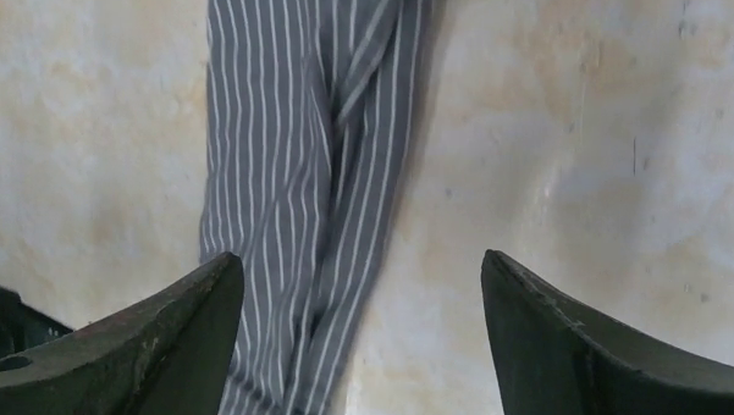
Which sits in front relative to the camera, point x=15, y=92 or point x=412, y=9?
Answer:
point x=412, y=9
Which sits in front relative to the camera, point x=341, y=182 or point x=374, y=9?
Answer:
point x=374, y=9
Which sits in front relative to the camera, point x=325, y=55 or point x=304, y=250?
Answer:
point x=325, y=55
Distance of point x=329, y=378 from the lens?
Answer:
10.0 inches
